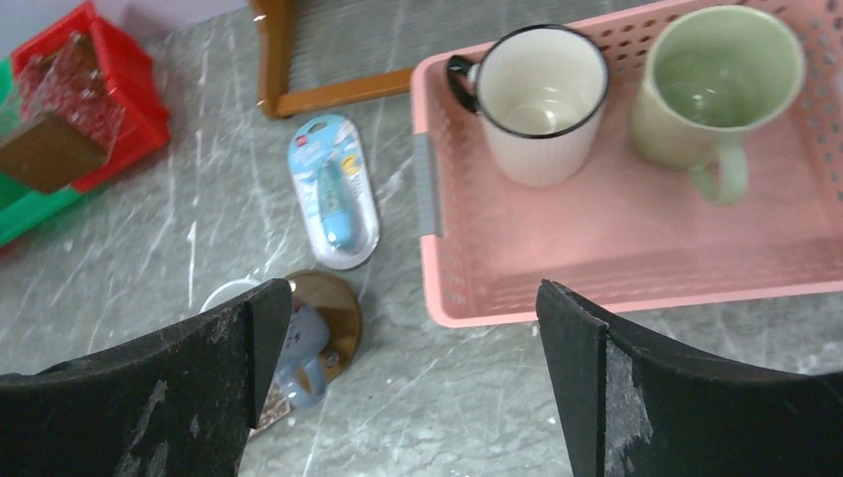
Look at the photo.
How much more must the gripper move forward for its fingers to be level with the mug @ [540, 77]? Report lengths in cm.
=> 23
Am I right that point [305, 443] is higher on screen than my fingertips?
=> no
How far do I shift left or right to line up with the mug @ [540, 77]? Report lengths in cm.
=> 9 right
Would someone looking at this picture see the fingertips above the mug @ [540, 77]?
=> no
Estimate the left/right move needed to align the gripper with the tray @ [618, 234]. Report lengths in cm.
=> 16 right
